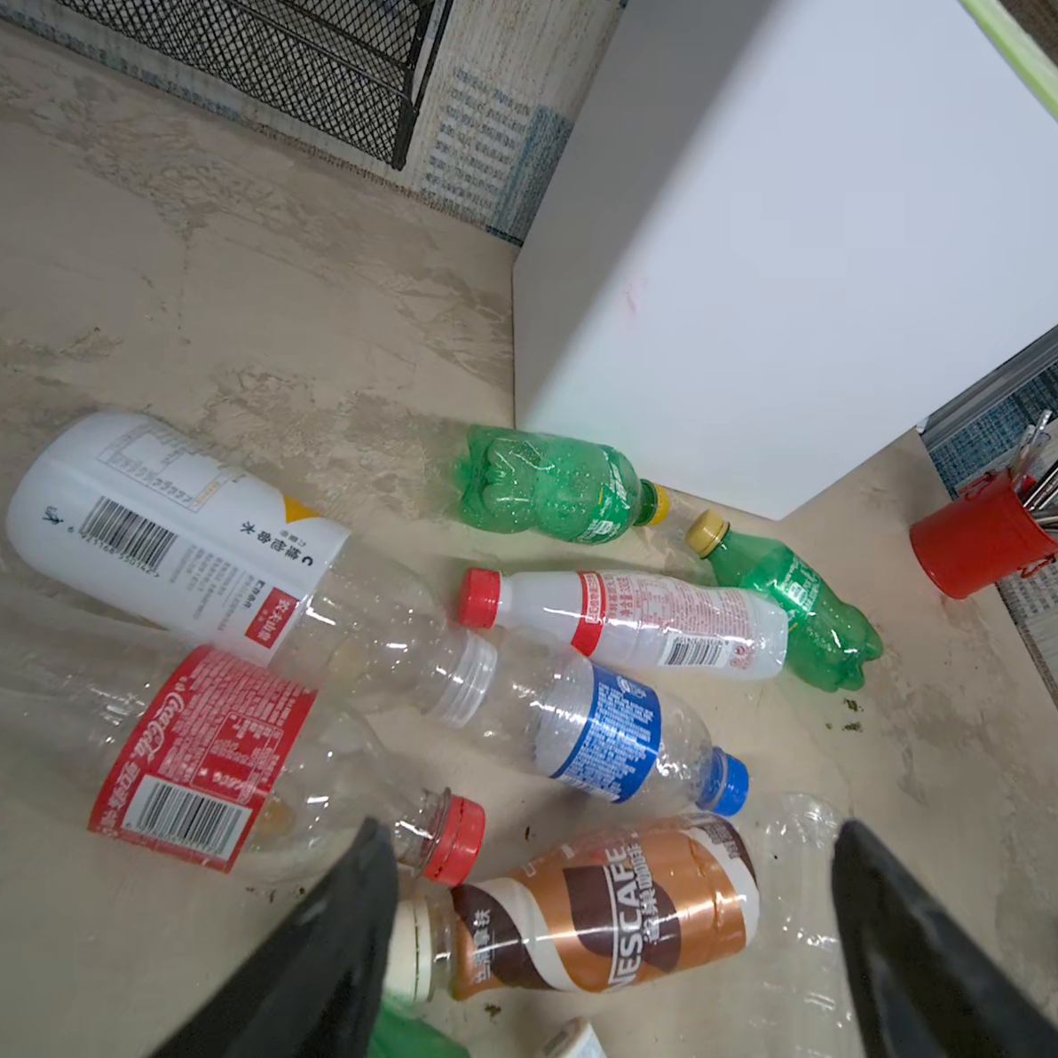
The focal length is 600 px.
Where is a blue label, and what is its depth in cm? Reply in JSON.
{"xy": [614, 753], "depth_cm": 28.2}
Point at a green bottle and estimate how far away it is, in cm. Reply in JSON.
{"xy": [833, 638], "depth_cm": 42.4}
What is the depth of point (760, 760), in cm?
39.6
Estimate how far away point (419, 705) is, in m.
0.27
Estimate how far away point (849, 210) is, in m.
0.30
